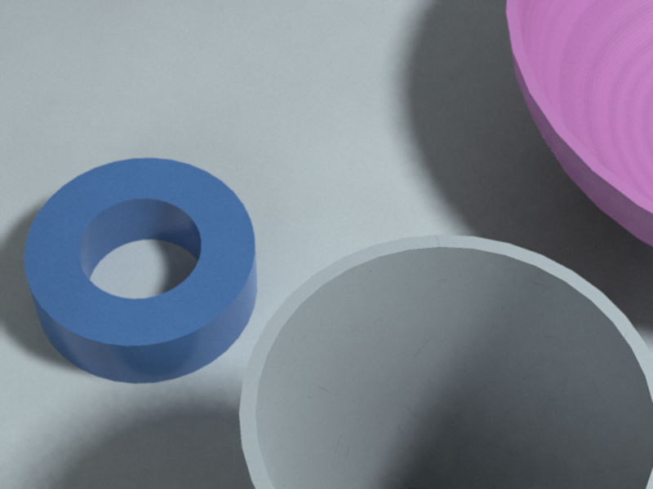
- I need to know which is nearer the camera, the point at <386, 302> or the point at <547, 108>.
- the point at <386, 302>
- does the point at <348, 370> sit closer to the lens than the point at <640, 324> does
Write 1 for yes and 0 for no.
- 1
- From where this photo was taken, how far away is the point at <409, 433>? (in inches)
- 13.0 inches
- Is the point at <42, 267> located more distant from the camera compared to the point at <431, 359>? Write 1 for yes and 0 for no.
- 1
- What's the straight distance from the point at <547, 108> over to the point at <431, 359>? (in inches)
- 3.2 inches
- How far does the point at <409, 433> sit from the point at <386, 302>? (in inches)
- 1.9 inches
